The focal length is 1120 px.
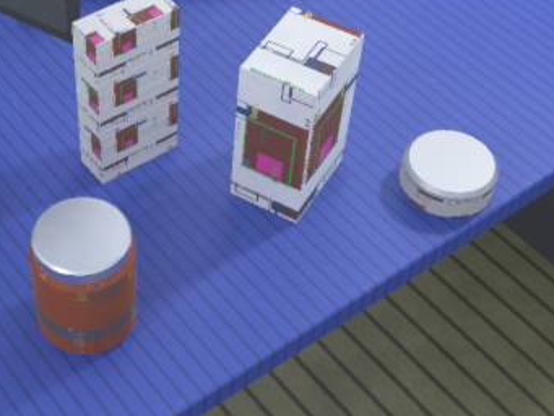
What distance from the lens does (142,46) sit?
95.0cm

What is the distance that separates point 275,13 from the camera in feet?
4.01

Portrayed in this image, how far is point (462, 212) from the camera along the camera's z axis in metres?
1.04

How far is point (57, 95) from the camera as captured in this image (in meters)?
1.12

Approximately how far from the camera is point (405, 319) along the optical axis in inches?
75.35

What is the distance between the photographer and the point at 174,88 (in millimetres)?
1020

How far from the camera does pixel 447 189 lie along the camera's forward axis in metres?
1.03
